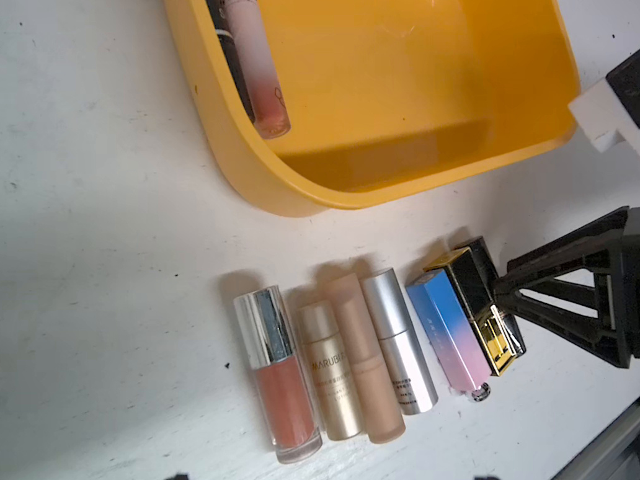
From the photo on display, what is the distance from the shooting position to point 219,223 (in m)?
0.209

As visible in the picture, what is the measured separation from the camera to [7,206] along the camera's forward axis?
0.172 m

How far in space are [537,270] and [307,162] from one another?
150 mm

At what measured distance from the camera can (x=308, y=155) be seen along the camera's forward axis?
237 mm

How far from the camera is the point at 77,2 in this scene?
0.657 ft

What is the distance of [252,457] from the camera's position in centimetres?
19.3

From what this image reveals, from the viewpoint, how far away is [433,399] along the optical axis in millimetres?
222

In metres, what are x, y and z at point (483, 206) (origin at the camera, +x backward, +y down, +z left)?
(-0.301, -0.022, -0.121)

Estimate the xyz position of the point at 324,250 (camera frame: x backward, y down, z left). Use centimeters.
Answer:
(-23.3, 0.6, -0.3)

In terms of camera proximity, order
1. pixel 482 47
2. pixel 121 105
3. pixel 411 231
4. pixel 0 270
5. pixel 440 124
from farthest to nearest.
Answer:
pixel 482 47, pixel 440 124, pixel 411 231, pixel 121 105, pixel 0 270

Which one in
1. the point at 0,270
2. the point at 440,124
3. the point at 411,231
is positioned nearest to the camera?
the point at 0,270

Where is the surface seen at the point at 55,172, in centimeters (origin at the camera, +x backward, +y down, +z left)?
(-18.2, -2.6, 10.9)

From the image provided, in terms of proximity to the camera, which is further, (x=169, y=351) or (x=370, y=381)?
(x=370, y=381)

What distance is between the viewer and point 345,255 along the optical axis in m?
0.238

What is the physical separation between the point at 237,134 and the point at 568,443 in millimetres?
315

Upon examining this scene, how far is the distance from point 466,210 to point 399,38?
0.392ft

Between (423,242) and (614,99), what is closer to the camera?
(614,99)

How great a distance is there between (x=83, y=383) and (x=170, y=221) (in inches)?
2.84

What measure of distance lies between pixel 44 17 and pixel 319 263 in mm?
160

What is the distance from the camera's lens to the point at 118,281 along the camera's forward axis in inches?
7.24

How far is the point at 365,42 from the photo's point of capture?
0.895ft

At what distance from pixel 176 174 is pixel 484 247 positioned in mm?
194
